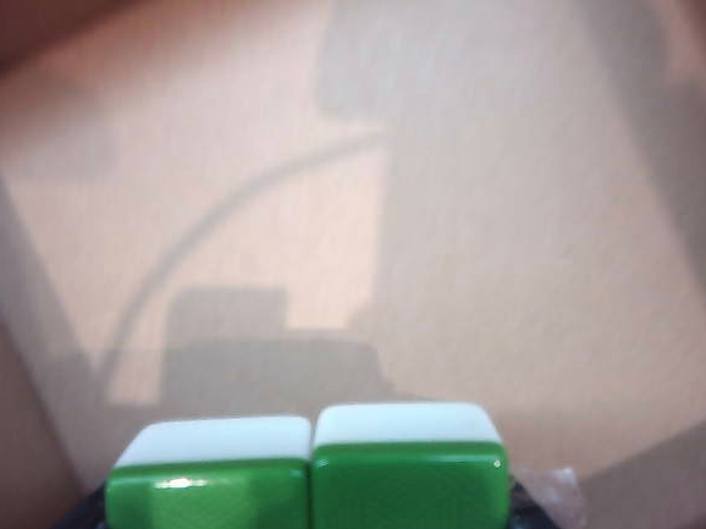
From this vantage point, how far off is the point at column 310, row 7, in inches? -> Roughly 5.5 inches.
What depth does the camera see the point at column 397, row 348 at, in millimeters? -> Roughly 145 millimeters.
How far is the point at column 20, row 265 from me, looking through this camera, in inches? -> Roughly 5.8 inches.
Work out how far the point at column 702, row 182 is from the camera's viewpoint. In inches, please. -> Roughly 5.5 inches.
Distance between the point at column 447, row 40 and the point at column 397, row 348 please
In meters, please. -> Roughly 0.079 meters.
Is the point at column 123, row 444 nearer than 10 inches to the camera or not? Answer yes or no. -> Yes.
